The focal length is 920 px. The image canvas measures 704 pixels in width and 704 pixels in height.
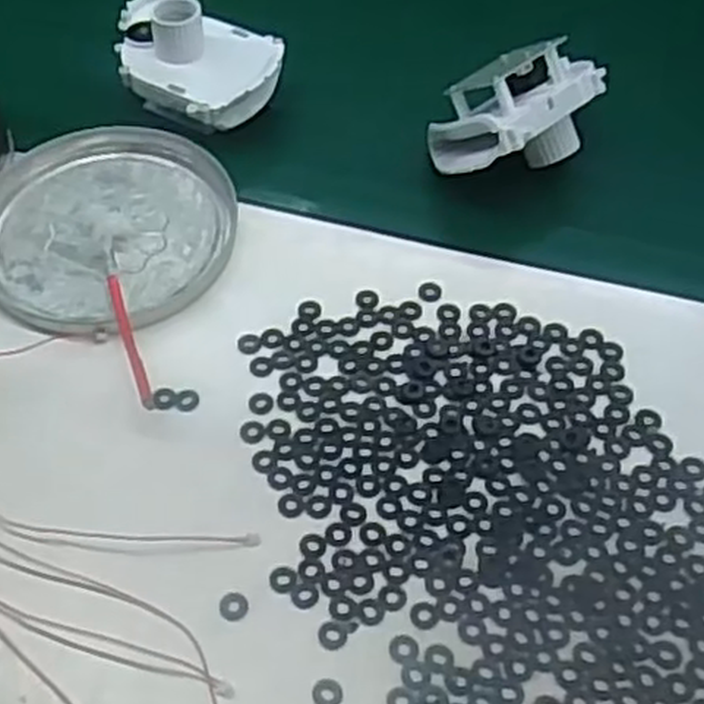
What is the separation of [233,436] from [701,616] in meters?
0.192

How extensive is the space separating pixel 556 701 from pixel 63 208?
0.326m

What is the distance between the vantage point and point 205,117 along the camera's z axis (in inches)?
18.75

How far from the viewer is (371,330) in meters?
0.422

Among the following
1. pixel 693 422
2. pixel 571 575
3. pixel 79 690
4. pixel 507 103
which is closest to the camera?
pixel 79 690

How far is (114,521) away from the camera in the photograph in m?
0.360

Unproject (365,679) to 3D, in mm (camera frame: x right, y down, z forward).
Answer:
(4, 117, 328)

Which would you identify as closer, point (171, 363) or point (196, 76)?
point (171, 363)

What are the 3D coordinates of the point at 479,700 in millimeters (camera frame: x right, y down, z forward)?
(44, 122, 324)

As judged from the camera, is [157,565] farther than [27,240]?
No

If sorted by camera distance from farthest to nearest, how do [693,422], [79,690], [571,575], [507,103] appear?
1. [507,103]
2. [693,422]
3. [571,575]
4. [79,690]

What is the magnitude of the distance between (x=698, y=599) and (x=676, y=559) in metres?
0.016

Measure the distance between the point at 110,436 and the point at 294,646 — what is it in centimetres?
11.9

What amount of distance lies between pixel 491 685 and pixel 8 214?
0.321m

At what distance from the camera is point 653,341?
415 millimetres

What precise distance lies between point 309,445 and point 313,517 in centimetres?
3.3

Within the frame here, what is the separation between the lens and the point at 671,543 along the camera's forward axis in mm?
362

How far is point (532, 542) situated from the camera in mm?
362

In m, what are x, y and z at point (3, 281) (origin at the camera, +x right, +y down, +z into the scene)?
(-0.168, -0.034, 0.433)

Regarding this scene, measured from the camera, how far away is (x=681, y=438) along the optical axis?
389mm

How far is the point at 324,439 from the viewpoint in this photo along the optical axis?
0.387 metres

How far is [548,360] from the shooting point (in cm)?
41.3

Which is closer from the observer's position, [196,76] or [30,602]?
[30,602]
